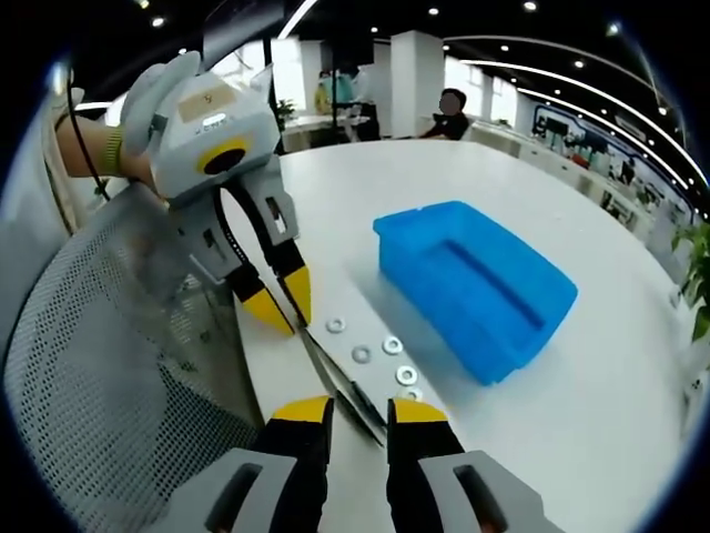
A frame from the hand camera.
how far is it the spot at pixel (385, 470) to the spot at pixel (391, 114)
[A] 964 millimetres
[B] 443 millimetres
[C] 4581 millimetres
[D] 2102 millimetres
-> C
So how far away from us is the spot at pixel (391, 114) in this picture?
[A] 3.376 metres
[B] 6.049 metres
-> A
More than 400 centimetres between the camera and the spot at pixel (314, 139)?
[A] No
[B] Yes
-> A
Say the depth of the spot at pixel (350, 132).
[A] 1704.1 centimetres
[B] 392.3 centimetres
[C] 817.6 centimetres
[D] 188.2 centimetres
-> D
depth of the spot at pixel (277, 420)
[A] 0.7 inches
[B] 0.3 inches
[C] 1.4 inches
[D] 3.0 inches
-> D
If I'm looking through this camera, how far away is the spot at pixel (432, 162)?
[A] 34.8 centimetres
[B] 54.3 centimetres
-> B
